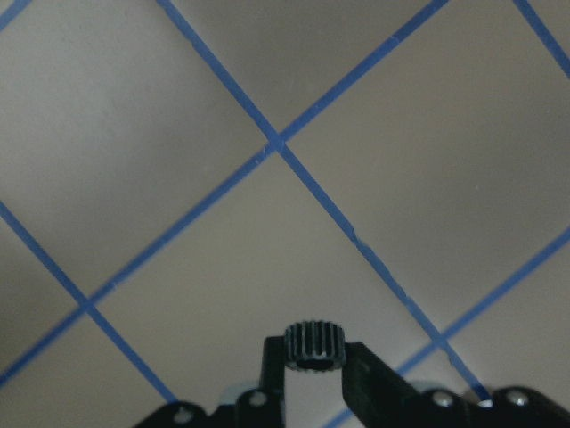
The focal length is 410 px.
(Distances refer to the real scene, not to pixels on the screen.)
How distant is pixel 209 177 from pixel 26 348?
24.9cm

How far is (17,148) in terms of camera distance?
38.3cm

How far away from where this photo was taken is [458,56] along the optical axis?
0.364 metres

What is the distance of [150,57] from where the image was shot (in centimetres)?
37.0

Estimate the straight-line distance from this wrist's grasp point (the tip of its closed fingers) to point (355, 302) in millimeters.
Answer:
240

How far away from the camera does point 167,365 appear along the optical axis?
0.404 m

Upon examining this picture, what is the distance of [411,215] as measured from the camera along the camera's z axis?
15.03 inches

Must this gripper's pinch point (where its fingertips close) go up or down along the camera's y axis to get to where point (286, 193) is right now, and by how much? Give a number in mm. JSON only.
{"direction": "up", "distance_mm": 76}

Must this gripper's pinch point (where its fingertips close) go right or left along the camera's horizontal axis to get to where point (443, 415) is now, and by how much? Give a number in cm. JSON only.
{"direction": "right", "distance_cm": 2.7}

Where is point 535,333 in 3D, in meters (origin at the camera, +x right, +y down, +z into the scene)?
(0.237, 0.113, 0.393)

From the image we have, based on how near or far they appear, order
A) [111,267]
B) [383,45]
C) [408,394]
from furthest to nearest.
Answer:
[111,267], [383,45], [408,394]

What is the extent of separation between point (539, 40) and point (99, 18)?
389 mm

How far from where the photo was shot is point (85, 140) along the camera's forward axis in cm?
38.0

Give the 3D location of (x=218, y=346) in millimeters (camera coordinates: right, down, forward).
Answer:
(-66, 128, 401)

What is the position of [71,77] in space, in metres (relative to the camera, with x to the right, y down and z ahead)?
(-0.195, -0.124, 0.374)

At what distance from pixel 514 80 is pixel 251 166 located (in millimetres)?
246

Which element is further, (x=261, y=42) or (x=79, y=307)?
(x=79, y=307)

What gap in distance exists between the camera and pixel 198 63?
1.214 ft

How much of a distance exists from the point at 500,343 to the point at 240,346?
25.0 centimetres

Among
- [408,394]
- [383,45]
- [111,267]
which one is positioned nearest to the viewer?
[408,394]

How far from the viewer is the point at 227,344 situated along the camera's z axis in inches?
15.76

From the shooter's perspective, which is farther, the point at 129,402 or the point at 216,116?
the point at 129,402

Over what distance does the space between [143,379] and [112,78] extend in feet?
0.940

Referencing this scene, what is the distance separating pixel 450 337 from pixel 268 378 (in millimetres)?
323

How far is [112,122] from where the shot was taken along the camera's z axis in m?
0.378

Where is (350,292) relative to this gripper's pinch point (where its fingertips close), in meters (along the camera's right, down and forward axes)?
(0.048, 0.017, 0.232)

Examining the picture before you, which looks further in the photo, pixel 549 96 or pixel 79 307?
pixel 79 307
